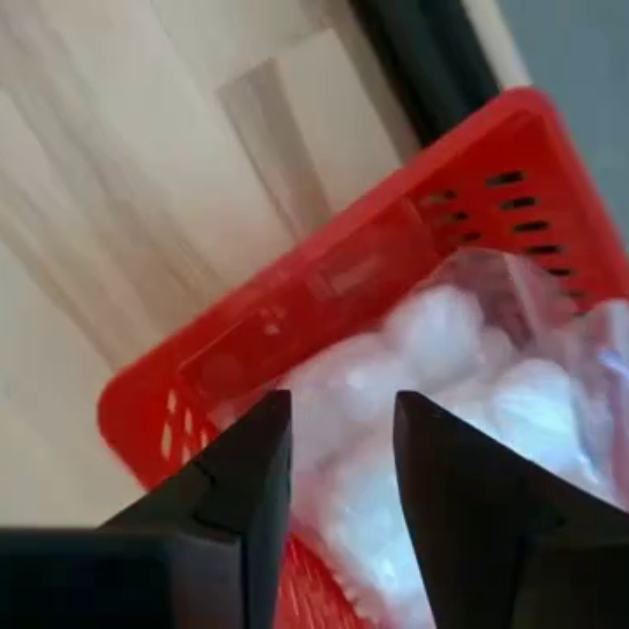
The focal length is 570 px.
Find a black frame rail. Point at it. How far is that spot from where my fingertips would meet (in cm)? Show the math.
Where the fingertips would meet: at (344, 412), depth ≈ 10.9 cm
Black frame rail: at (430, 62), depth ≈ 15.7 cm
Ahead = object depth − fingertip depth = 15.7 − 10.9 = 4.8 cm
Right of the fingertips ≈ 2.9 cm
Down from the fingertips ≈ -8.9 cm
Distance = √(ahead² + right² + down²) = √(4.8² + 2.9² + (-8.9)²) = 10.5 cm
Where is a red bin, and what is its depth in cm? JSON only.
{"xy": [257, 341], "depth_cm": 16.5}
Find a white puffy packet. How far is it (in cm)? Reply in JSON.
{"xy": [518, 411], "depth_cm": 13.5}
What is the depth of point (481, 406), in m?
0.135
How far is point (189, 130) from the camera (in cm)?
15.6
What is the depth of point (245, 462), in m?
0.074
